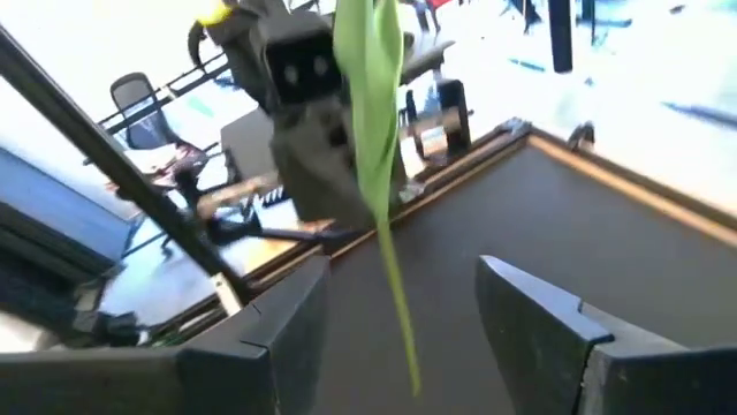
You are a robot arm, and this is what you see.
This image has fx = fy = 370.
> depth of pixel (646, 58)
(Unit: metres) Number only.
2.57
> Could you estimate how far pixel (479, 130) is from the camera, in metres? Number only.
0.94
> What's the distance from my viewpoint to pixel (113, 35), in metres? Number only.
2.79
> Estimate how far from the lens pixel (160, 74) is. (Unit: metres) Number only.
3.00
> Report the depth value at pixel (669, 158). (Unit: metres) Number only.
1.86
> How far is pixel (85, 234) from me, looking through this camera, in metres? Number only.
3.01
